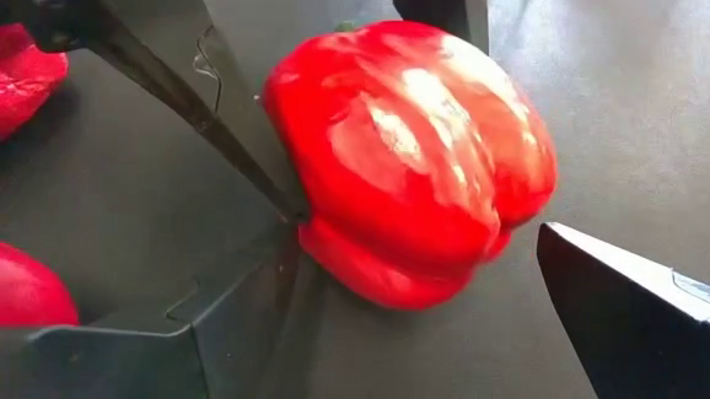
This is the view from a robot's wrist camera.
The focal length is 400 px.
Query: Tallying items from right to left across the image, does the glossy red tomato seen at column 37, row 303 get tallied before the bright red bell pepper seen at column 410, row 128?
Result: No
Query: Were the photo reflected across its vertical midline, where would the glossy red tomato seen at column 37, row 303 end up, right or left?
Result: Right
Query: Which of the bright red bell pepper seen at column 410, row 128 or the glossy red tomato seen at column 37, row 303 would a wiper moving downward from the image's top border reach sooner?
Result: The bright red bell pepper
